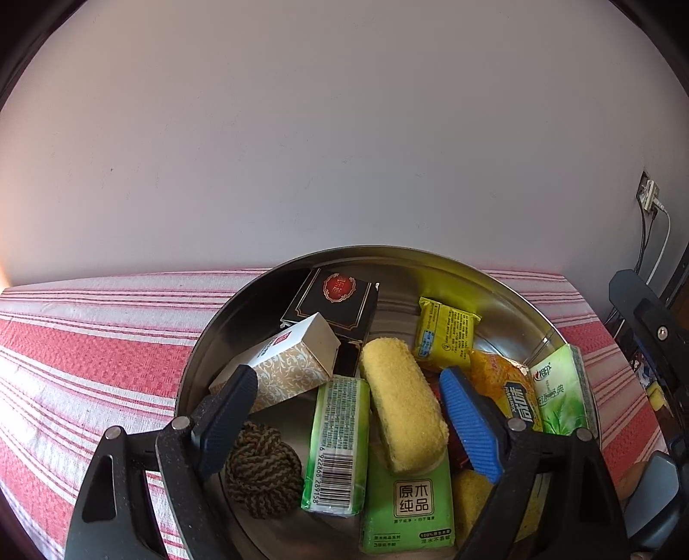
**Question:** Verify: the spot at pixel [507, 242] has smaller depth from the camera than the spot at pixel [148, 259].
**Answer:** No.

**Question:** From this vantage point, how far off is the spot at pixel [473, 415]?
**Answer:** Approximately 3.1 inches.

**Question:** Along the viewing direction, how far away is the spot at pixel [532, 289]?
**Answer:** Approximately 14.2 inches.

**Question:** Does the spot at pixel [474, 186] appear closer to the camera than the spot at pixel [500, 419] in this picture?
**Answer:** No.

